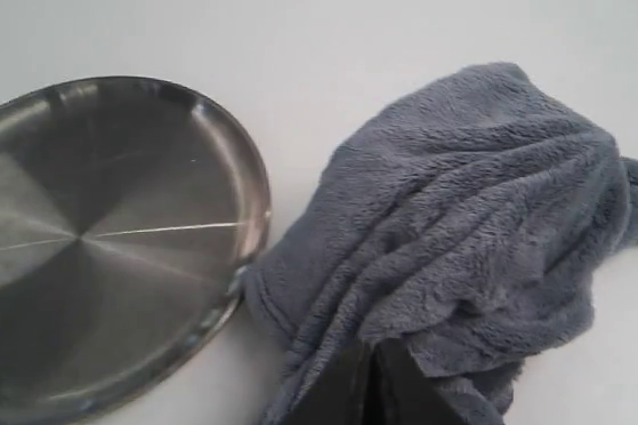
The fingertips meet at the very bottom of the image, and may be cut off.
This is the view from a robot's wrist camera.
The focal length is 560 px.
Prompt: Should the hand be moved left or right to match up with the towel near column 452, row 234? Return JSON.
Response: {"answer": "right"}

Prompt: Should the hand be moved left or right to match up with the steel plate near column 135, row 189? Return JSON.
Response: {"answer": "left"}

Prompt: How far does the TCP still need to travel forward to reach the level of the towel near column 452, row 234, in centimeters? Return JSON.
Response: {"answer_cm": 12}

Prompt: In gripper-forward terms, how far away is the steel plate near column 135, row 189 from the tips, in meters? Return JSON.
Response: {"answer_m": 0.28}

